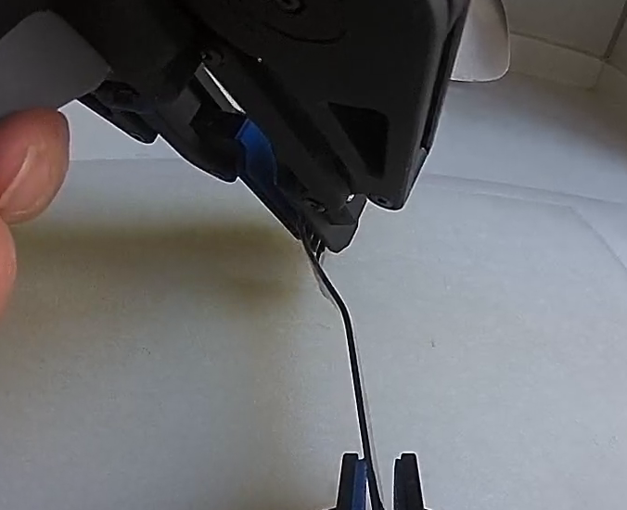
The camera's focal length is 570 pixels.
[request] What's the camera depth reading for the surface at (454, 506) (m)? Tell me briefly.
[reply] Roughly 0.131 m.
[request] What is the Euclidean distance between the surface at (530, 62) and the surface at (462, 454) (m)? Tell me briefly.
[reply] Around 0.482 m, point to point.
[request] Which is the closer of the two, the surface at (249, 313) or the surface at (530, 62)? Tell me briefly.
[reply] That's the surface at (249, 313).
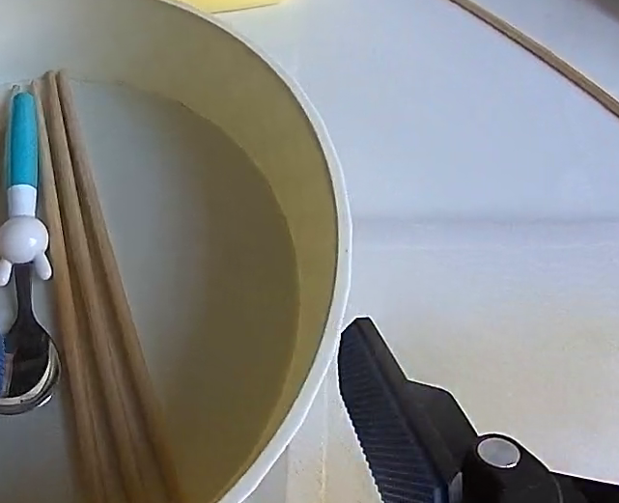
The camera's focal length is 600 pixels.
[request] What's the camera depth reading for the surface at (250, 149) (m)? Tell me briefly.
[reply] Roughly 0.275 m.
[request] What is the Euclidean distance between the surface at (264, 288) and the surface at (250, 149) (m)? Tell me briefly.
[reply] Around 0.070 m, point to point.
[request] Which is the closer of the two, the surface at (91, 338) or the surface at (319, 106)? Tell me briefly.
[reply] That's the surface at (91, 338).
